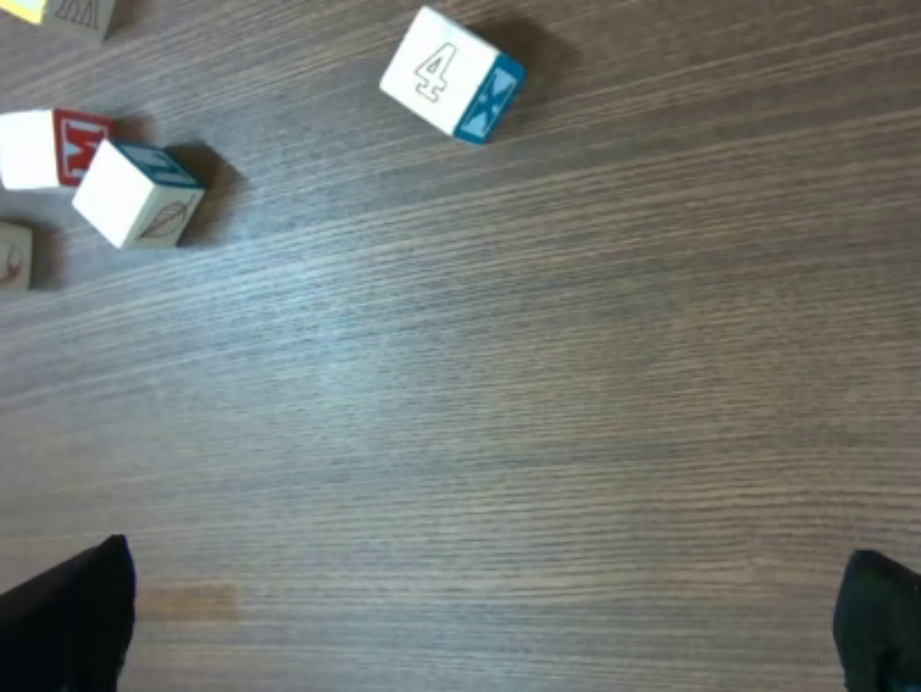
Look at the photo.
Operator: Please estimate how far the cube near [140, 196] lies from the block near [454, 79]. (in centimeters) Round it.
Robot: 13 cm
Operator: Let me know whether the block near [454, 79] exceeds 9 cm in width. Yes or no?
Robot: no
